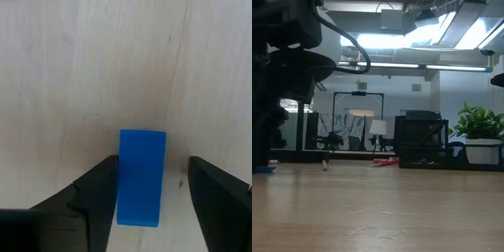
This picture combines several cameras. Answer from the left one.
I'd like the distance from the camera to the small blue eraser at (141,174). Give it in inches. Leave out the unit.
3.6
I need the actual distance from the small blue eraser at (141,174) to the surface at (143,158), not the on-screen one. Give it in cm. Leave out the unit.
0.7
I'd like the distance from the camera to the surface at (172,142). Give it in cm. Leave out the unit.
10.1
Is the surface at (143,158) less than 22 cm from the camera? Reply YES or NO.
YES
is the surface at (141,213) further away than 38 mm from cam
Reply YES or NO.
YES
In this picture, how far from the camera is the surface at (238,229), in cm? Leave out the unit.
6.3
